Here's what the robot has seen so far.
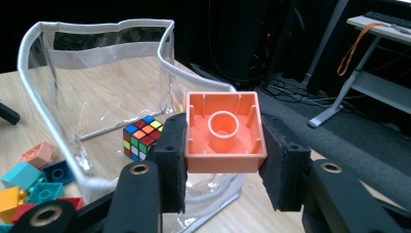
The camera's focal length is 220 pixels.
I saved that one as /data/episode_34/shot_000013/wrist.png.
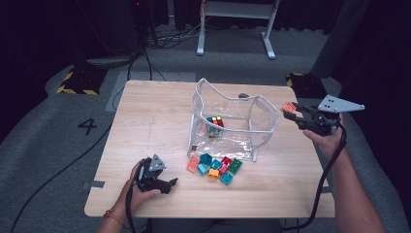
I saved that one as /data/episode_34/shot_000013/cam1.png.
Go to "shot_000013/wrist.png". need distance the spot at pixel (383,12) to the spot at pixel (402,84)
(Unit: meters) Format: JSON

{"value_m": 0.52}

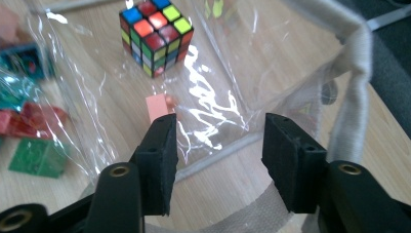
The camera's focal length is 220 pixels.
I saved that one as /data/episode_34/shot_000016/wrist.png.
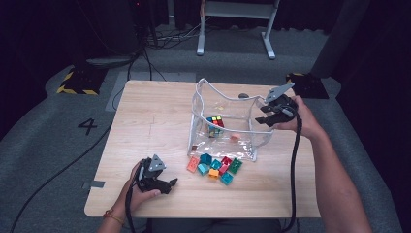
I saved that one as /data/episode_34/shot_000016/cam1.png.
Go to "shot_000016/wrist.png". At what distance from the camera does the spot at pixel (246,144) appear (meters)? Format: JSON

{"value_m": 0.27}

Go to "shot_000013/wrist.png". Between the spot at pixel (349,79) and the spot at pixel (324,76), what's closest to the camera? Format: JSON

{"value": "spot at pixel (349,79)"}

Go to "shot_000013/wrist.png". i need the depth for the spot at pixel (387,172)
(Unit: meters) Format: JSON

{"value_m": 1.40}

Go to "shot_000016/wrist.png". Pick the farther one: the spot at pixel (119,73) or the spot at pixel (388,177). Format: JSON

{"value": "spot at pixel (388,177)"}

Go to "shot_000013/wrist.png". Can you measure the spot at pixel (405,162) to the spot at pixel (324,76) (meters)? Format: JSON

{"value_m": 0.86}

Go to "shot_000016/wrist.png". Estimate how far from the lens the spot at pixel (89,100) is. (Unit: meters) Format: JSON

{"value_m": 0.24}

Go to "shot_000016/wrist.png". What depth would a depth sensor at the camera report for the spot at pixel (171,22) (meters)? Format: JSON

{"value_m": 0.23}

